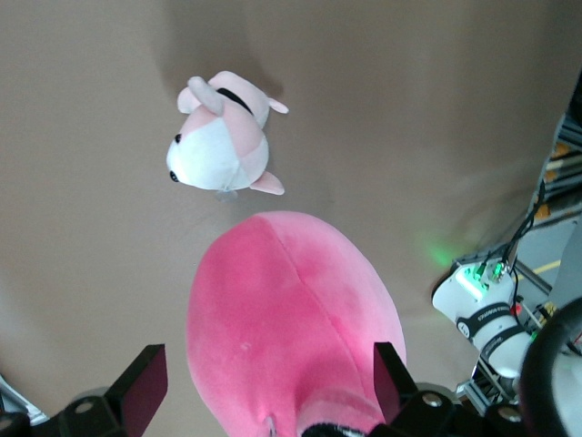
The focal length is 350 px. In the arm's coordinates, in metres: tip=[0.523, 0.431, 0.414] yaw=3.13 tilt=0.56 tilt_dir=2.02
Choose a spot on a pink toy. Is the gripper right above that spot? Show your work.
Pink toy: pixel (219, 150)
Where the gripper would land: (213, 141)
Offset right in the image ≈ 0.004 m
Offset up in the image ≈ -0.008 m
Image right, in the arm's axes = (cos(yaw), sin(yaw)) = (cos(3.13), sin(3.13)) = (-1.000, 0.012)
Image up, in the arm's axes = (-sin(yaw), cos(yaw)) = (-0.012, -1.000)
Move = offset right × image right + offset up × image up = 0.004 × (-1.000, 0.012) + (-0.008) × (-0.012, -1.000) = (-0.004, 0.008) m
Target = tip + move = (0.523, 0.431) + (-0.004, 0.008) = (0.519, 0.439) m
Distance to move = √((-0.004)² + 0.008²) = 0.009 m
Lined up (within 0.02 m)? 0.009 < 0.02, so yes
